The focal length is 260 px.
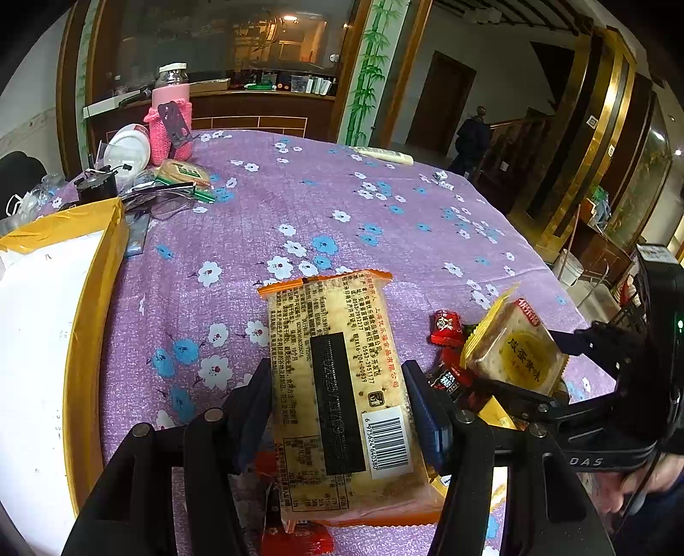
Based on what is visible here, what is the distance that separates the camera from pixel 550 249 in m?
1.64

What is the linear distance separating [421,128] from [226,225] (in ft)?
16.11

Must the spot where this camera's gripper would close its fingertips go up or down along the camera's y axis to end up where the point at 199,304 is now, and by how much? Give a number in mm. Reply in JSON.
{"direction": "up", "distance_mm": 27}

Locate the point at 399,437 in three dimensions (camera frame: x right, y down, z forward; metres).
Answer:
(0.022, 0.051, 0.082)

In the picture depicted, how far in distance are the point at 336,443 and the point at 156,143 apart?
476 mm

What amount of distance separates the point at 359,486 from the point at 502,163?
3.75m

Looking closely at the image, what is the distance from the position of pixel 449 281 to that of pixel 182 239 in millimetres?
286

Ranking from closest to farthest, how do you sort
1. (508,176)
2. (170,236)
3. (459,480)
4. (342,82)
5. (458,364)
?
(459,480), (458,364), (170,236), (342,82), (508,176)

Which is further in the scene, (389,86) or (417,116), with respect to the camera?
(417,116)

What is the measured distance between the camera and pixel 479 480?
4.4cm

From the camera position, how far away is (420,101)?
3.46 metres

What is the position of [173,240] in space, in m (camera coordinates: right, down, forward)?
(-0.163, -0.054, 0.220)

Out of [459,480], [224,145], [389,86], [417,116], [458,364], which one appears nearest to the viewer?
[459,480]

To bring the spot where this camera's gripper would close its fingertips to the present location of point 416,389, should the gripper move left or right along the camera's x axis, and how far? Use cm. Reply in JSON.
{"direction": "right", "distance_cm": 2.9}

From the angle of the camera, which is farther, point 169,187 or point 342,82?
point 342,82

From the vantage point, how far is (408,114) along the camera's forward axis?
11.960 ft

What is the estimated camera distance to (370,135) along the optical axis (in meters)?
1.17

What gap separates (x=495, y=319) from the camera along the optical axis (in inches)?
6.51

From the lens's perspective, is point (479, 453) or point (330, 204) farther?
point (330, 204)

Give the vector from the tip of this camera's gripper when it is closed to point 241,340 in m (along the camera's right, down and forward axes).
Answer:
(-0.065, -0.004, 0.038)

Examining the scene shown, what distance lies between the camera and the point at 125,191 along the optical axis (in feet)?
0.72

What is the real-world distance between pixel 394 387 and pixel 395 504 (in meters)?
0.05

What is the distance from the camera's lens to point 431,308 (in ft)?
0.78

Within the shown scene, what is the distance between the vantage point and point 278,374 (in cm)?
10.6

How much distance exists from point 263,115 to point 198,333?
1.05 meters

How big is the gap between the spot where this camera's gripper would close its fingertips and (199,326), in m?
0.11

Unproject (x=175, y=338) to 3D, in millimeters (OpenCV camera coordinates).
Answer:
(-111, 30, 154)
